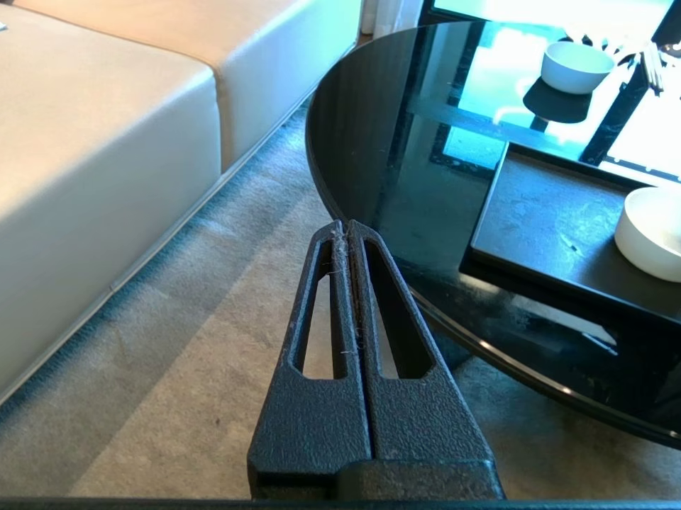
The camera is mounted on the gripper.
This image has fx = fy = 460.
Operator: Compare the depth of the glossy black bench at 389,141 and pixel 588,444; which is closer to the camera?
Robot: glossy black bench at 389,141
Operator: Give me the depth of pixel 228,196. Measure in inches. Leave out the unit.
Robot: 48.4
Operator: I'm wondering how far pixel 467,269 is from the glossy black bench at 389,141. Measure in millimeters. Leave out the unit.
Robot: 251
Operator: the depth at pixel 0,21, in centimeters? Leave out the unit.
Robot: 84.6
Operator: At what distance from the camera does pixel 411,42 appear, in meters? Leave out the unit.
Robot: 0.922
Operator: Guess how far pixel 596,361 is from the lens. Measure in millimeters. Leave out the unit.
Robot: 445
